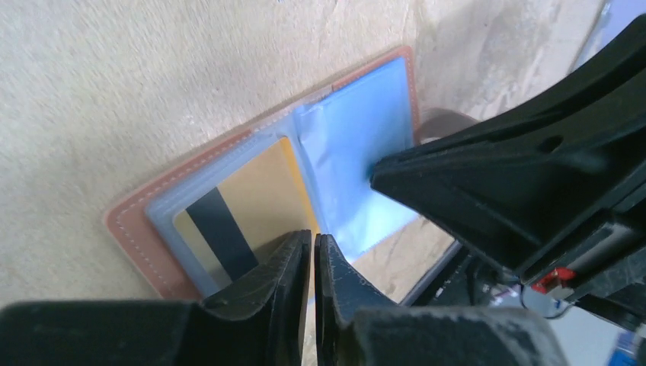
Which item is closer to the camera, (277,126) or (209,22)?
(209,22)

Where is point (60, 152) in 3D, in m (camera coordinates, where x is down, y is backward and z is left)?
(-0.010, -0.092, 0.077)

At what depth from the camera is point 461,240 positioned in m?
0.157

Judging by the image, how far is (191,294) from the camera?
0.435 ft

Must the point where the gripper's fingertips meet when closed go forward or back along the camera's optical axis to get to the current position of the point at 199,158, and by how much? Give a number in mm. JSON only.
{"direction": "back", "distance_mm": 28}

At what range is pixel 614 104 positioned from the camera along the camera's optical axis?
10.5 centimetres

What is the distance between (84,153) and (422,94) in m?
0.173

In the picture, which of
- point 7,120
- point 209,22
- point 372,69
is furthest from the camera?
point 372,69

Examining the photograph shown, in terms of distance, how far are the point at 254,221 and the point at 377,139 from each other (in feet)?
0.265

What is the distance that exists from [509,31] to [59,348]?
0.308 meters

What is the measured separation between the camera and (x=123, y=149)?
0.337 ft

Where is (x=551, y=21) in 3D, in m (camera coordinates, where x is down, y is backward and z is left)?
(-0.153, -0.302, -0.209)

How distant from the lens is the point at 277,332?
6.8 cm

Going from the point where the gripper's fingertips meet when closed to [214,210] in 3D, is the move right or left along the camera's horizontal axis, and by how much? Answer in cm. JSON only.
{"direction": "left", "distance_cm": 3.6}

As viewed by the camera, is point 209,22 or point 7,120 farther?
point 209,22

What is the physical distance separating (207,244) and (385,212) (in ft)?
0.367

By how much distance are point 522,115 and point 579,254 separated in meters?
0.059

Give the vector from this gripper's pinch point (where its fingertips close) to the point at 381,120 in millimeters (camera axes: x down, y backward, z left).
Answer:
(-59, -29, -37)

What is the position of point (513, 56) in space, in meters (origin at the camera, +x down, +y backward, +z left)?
(-0.107, -0.268, -0.153)

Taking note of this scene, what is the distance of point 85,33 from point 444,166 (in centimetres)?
13.5

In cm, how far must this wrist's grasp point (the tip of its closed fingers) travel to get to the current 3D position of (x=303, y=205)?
1.8

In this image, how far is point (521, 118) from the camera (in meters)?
0.135

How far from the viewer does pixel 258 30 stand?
121mm

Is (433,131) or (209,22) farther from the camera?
(433,131)

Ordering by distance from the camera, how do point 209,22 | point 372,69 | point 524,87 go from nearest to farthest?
1. point 209,22
2. point 372,69
3. point 524,87

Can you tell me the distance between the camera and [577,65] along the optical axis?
0.386 meters

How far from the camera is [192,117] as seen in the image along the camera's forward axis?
11.4cm
